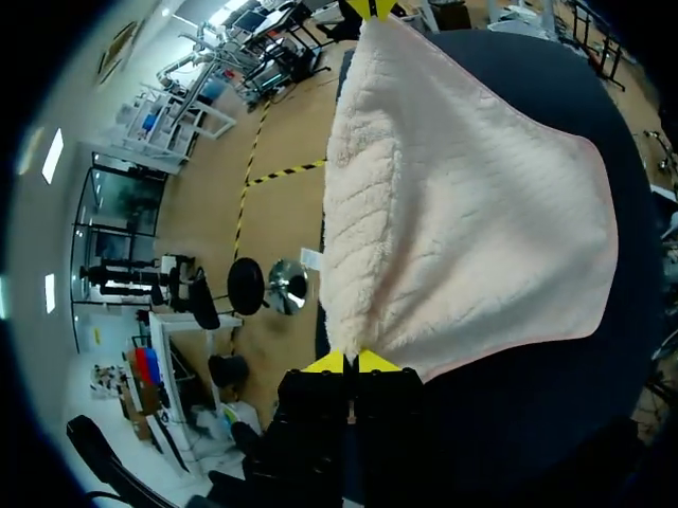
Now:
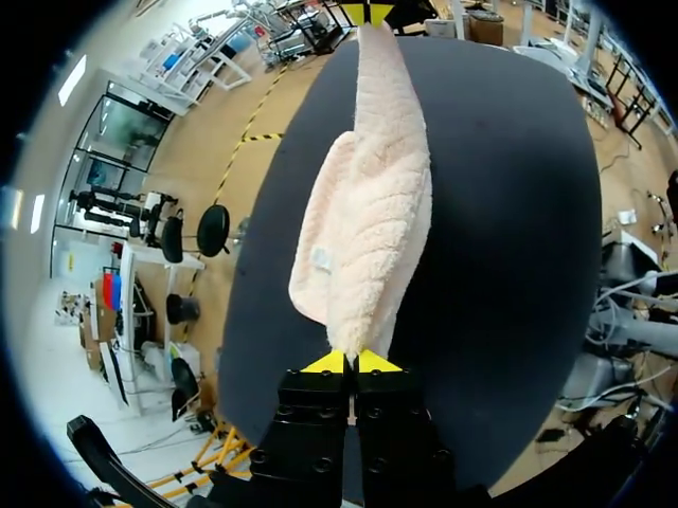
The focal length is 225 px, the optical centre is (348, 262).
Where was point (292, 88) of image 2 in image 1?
[282, 121]
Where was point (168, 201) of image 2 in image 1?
[185, 262]
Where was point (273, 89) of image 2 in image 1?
[263, 126]
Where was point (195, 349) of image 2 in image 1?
[250, 406]
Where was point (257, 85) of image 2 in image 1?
[244, 126]
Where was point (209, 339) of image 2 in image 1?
[263, 395]
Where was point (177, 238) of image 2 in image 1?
[207, 300]
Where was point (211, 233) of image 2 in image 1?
[242, 288]
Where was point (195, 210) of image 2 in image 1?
[215, 266]
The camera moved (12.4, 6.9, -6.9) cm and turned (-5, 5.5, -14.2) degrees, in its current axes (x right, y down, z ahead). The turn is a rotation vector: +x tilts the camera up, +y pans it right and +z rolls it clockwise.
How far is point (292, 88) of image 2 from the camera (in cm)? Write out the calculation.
Same point in image 1: (282, 121)
Lens distortion: too large to triangulate
Estimated depth ~ 146.7 cm
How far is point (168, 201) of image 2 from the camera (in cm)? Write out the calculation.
Same point in image 1: (185, 262)
Lens distortion: too large to triangulate
Estimated depth ~ 191.1 cm
